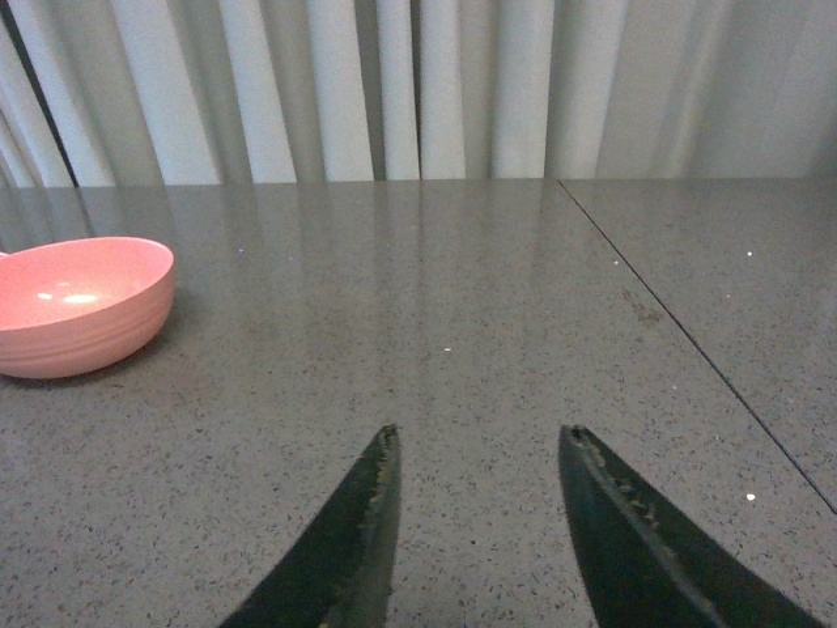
- Could you work out how far sideways the hand has to go to line up with the bowl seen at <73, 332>?
(1) left by 198 mm (2) right by 198 mm
- 1
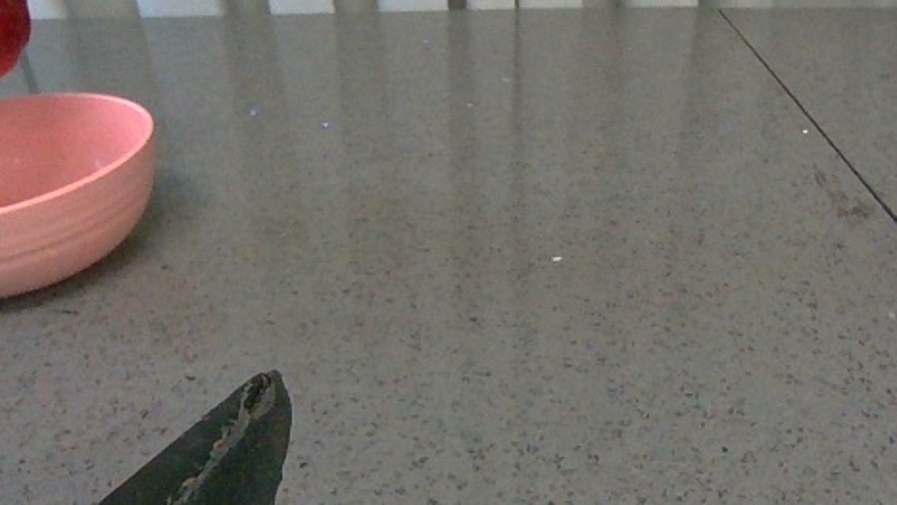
- Could you work out how far sideways the hand has to go to line up with the bowl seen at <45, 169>?
(1) right by 247 mm (2) left by 247 mm
- 2
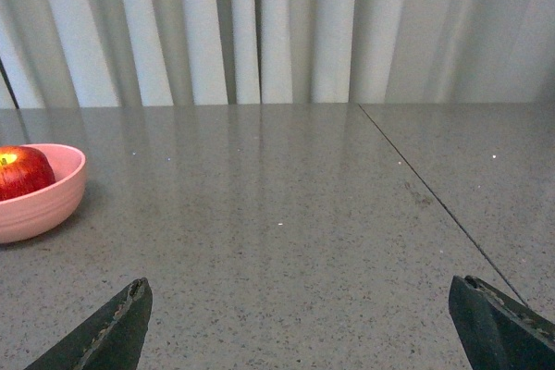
- Could you work out how far sideways the hand has to go to line up with the bowl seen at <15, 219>?
(1) right by 201 mm (2) left by 201 mm
- 2
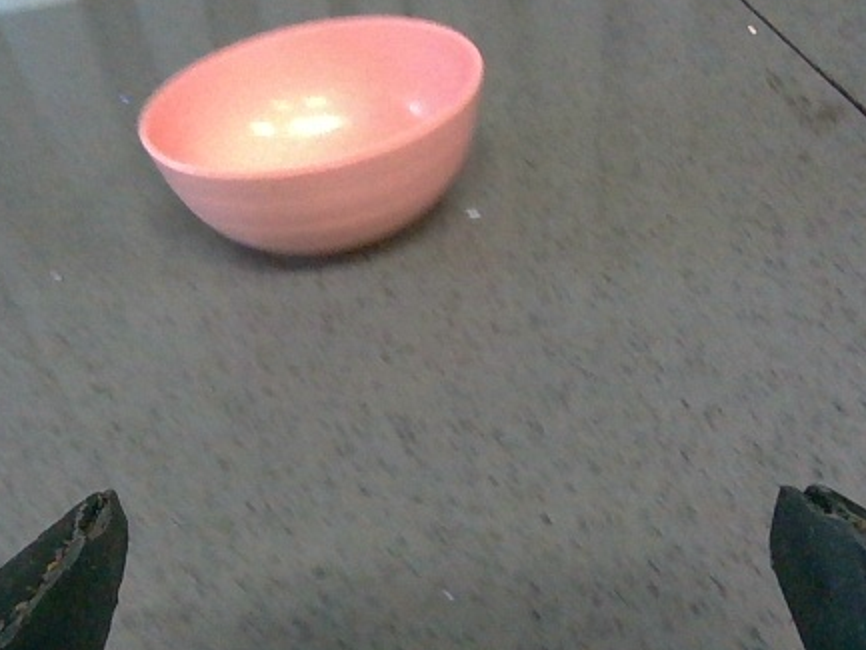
- Could you work out how far sideways the hand has to go to line up with the bowl seen at <315, 135>?
(1) right by 30 mm (2) left by 30 mm
- 2
